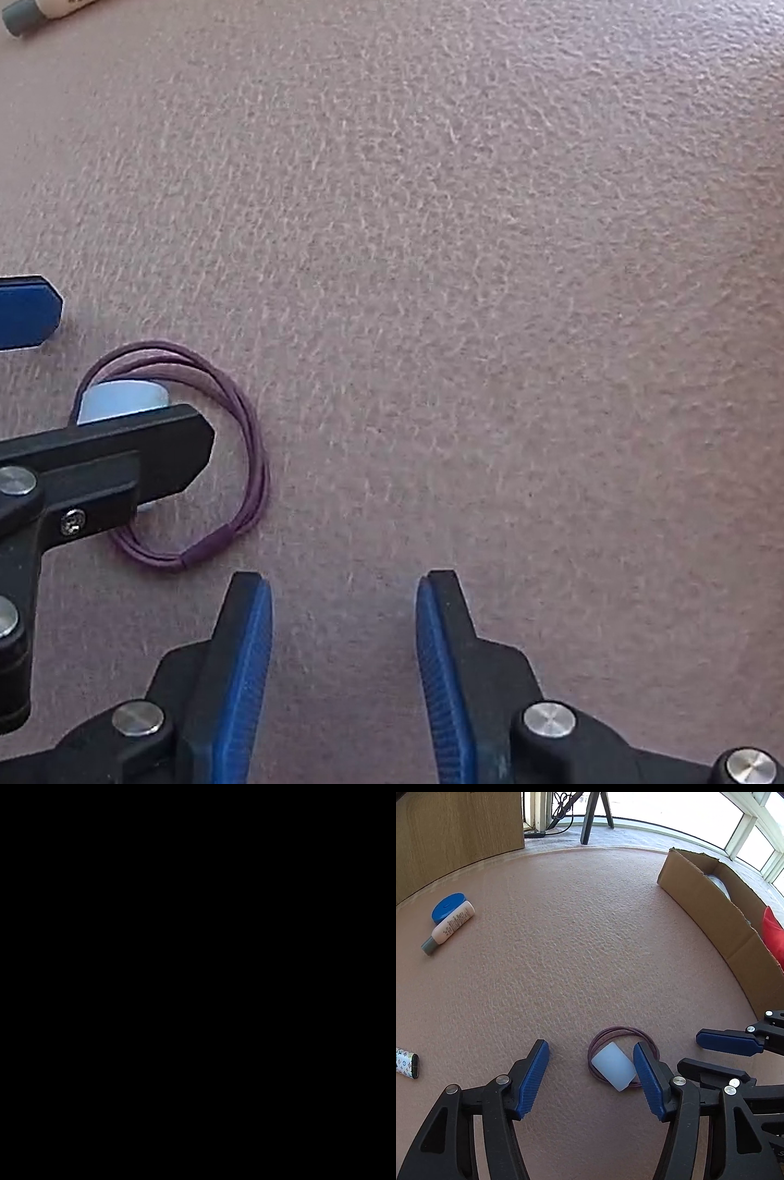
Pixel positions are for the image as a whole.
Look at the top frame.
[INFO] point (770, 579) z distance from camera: 12.1 centimetres
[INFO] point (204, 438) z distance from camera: 13.2 centimetres
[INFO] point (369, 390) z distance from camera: 14.8 centimetres
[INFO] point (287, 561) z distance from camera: 13.7 centimetres
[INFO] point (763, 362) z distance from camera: 13.8 centimetres
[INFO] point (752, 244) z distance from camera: 14.9 centimetres
